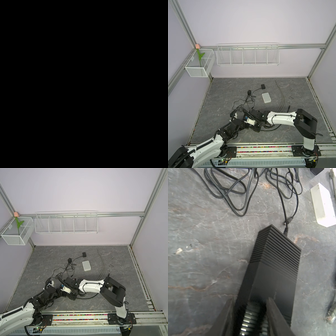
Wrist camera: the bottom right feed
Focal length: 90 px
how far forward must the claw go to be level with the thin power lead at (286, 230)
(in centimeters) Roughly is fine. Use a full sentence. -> The forward offset of the thin power lead at (286, 230) from the gripper's fingertips along the tool axis is 11 cm.
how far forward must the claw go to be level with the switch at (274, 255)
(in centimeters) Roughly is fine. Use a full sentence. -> The forward offset of the switch at (274, 255) from the gripper's fingertips along the tool axis is 4 cm.
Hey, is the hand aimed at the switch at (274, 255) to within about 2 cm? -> No.
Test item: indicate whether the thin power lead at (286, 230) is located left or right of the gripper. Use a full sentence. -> Relative to my fingers, the thin power lead at (286, 230) is on my right.
